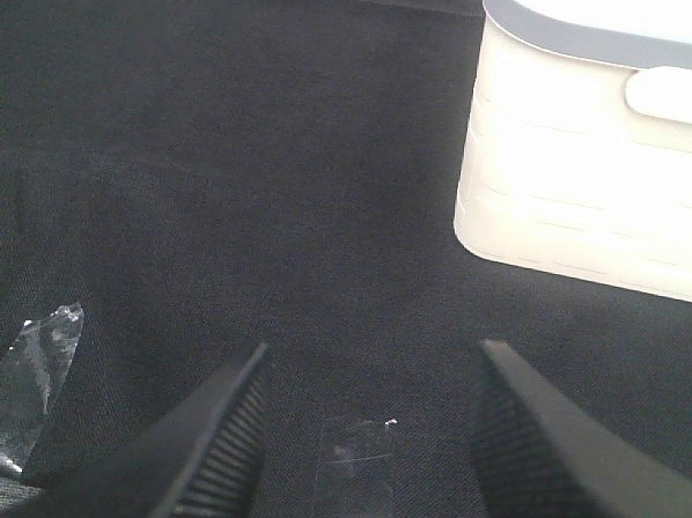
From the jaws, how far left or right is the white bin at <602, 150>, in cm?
Right 13.4cm.

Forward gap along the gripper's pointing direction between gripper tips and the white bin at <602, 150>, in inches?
8.5in.

